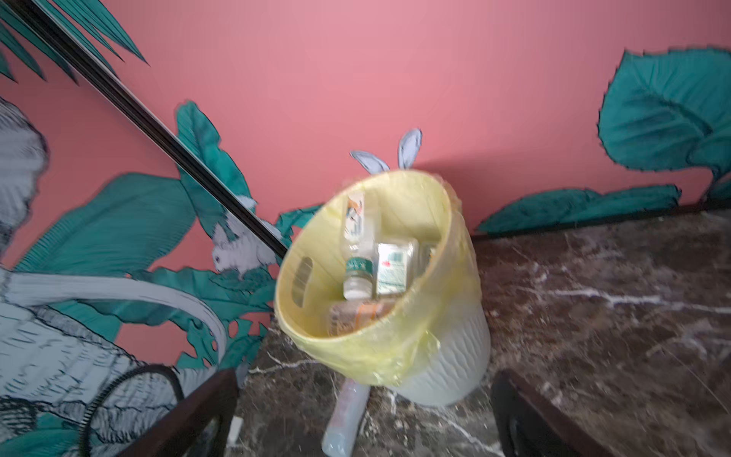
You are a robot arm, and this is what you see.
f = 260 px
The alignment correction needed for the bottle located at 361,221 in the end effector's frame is 0.3 centimeters left and 6.5 centimeters down.
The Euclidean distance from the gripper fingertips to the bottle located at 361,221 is 29.3 centimeters.
